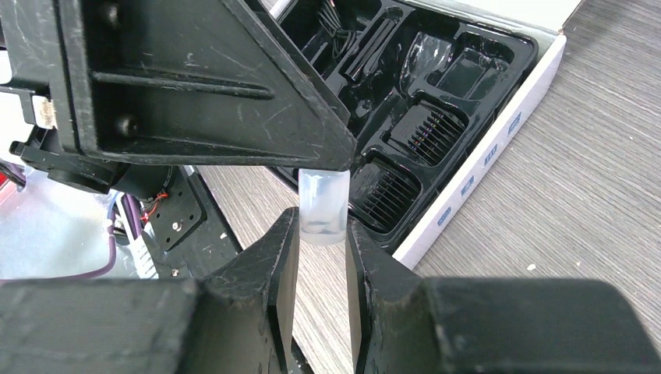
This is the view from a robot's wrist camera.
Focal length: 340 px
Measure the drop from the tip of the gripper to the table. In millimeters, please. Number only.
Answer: 156
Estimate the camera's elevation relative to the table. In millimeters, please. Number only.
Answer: 289
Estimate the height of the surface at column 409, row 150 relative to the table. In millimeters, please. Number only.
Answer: 49
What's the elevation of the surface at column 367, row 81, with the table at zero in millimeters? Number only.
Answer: 43
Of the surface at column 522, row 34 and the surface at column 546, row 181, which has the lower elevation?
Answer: surface at column 546, row 181
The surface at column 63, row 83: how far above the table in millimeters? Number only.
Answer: 250
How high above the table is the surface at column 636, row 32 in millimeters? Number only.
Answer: 0
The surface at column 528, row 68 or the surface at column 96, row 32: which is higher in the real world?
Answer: surface at column 96, row 32
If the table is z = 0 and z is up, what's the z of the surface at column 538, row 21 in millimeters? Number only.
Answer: 61
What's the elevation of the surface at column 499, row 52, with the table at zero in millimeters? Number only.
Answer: 48
